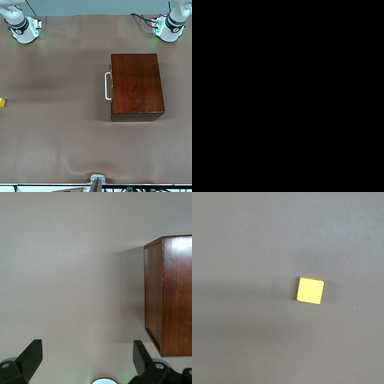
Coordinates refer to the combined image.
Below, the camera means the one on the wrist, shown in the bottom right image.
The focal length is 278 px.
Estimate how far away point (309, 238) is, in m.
0.606
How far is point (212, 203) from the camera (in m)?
0.596
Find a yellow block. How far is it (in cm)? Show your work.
Location: (309, 291)
Edge pixels: (296, 288), (323, 292)
Span in the image = sqrt((323 - 296)^2 + (292 - 288)^2) = 27 px
Real span: about 5.7 cm
Distance from the camera = focal length * real span / span in the image = 278 * 5.7 / 27 = 58.7 cm
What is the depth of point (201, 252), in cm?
61.4
